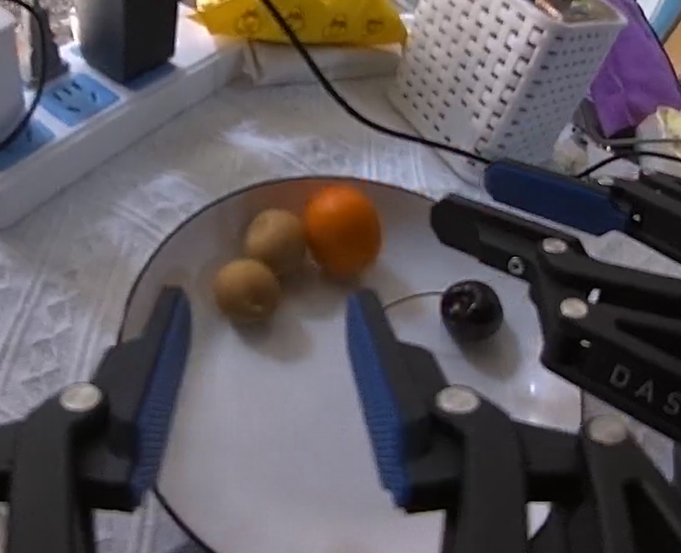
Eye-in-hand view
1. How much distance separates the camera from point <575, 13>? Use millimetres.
Around 222 mm
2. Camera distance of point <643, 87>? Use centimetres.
Around 35.6 cm
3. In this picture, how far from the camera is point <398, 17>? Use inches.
Around 11.7 in
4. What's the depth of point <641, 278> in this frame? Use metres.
Around 0.122 m
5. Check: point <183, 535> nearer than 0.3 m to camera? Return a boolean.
True
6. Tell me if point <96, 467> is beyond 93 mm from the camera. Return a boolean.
False
